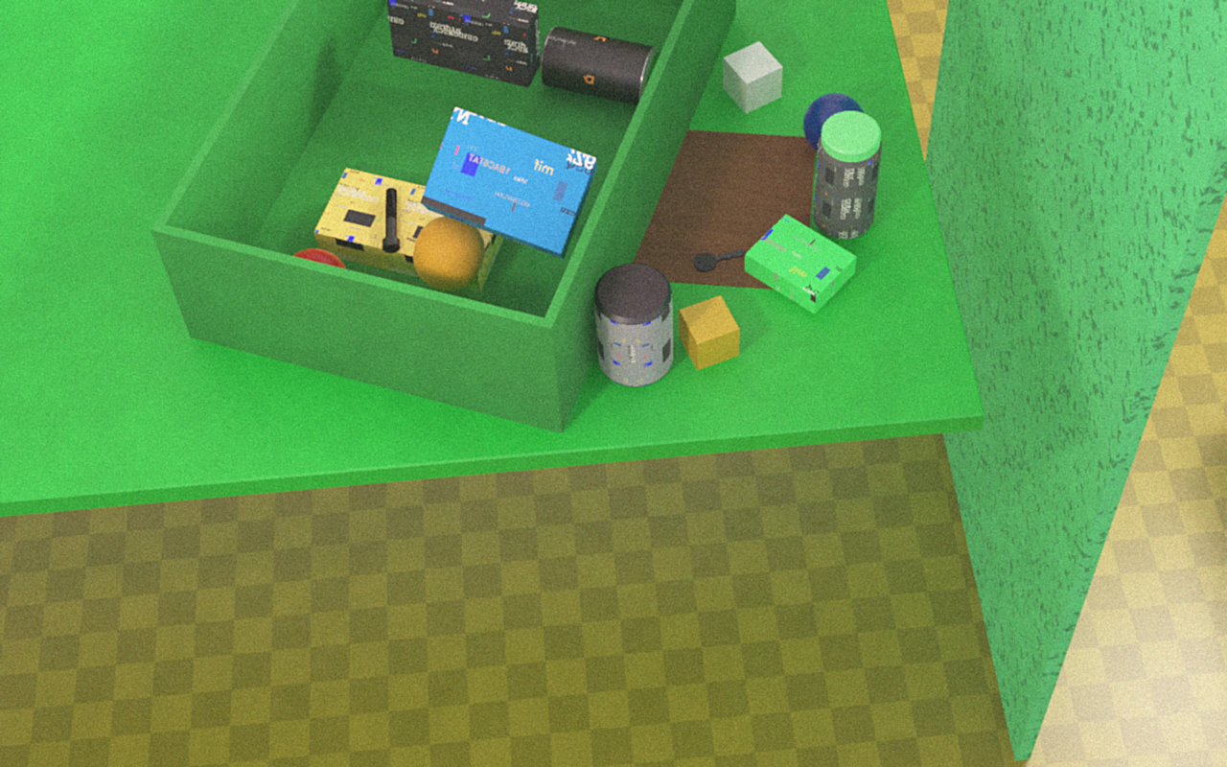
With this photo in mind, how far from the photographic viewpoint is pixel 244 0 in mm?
2203

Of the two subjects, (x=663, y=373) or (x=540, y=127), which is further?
(x=540, y=127)

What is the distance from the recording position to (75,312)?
6.386 feet

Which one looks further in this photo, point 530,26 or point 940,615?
point 940,615

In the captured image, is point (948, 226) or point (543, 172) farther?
point (948, 226)

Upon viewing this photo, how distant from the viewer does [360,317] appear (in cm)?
178.8

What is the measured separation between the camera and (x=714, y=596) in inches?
104.60

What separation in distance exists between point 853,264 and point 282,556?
1.14 m

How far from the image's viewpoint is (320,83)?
2060 millimetres

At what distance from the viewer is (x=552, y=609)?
104.52 inches

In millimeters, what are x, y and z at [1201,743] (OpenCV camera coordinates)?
(777, 475, 2505)

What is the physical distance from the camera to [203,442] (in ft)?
6.06

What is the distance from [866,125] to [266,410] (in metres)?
0.66

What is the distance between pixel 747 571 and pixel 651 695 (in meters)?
0.23

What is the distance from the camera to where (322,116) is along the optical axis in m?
2.09

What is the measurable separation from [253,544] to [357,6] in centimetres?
93.4

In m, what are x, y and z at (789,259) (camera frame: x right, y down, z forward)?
(0.178, -0.125, 1.914)
